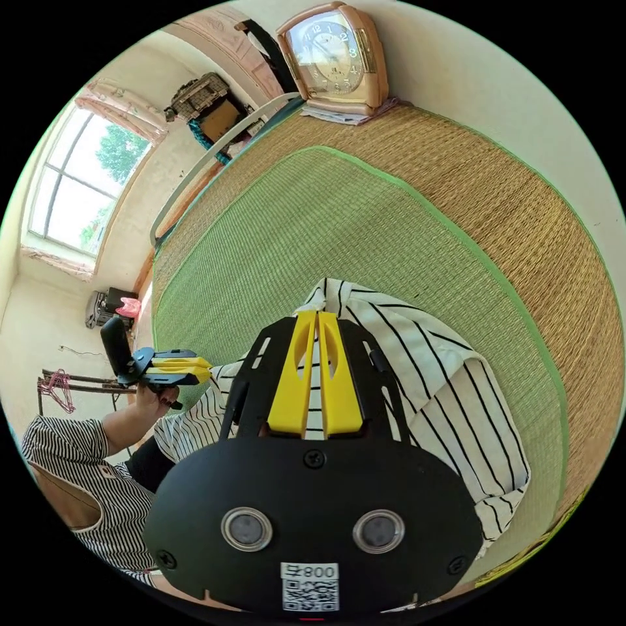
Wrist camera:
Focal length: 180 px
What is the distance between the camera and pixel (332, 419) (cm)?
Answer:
About 6 cm from the camera.
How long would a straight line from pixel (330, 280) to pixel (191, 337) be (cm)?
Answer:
Roughly 34 cm in a straight line.
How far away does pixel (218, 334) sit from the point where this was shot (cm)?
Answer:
It's roughly 31 cm from the lens.
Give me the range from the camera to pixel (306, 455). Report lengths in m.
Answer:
It's 0.05 m away.
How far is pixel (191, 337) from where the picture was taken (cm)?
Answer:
I'd say 35 cm.
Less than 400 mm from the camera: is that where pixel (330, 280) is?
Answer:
Yep.
